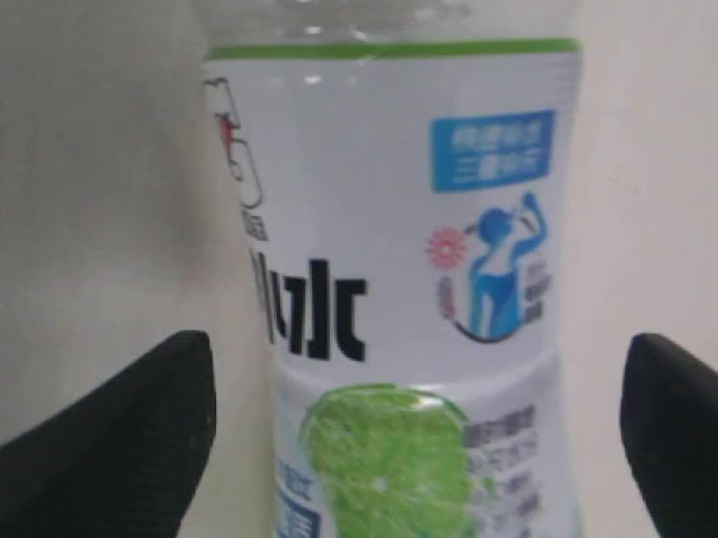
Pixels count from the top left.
Input: From the wrist cam's point of view, where is the lime bottle seen at column 393, row 238 relative to the gripper's aim, horizontally and vertically in cm?
Output: 0.5 cm left; 3.2 cm up
